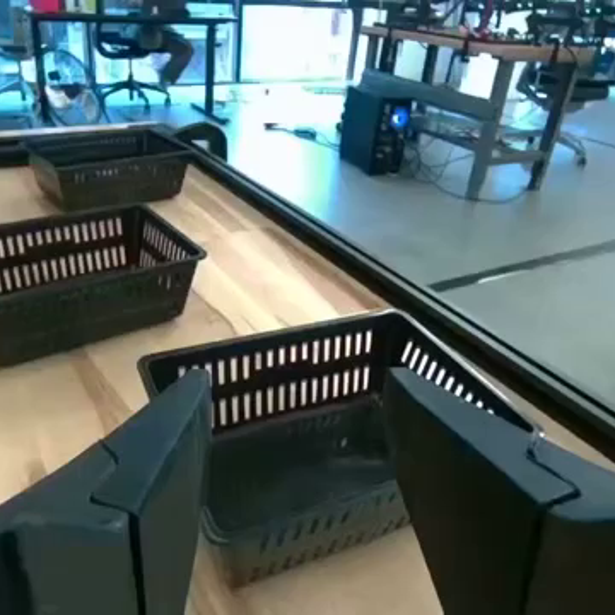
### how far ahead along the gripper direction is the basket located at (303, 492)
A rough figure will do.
In the gripper's forward direction, the gap from the tips to the basket located at (303, 492) measures 13 centimeters.

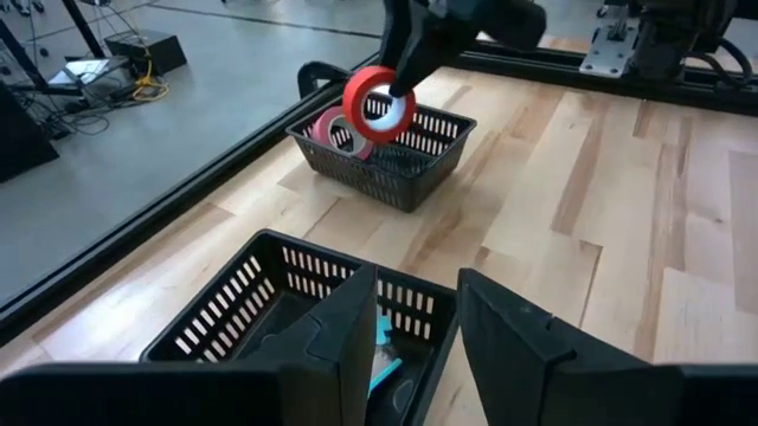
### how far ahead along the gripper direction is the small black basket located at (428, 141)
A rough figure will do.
In the gripper's forward direction, the gap from the tips to the small black basket located at (428, 141) measures 31 centimeters.

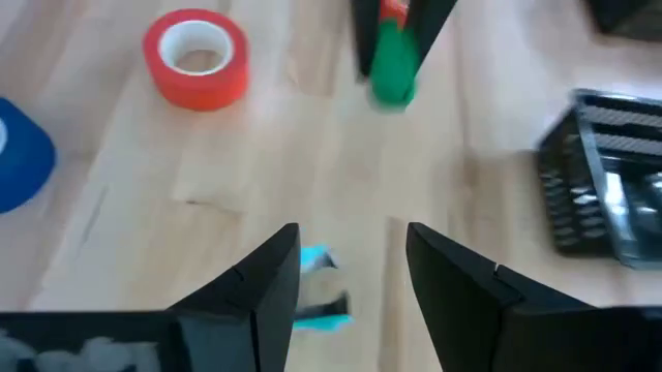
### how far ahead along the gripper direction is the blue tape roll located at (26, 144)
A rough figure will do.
In the gripper's forward direction, the gap from the tips to the blue tape roll located at (26, 144) measures 7 centimeters.

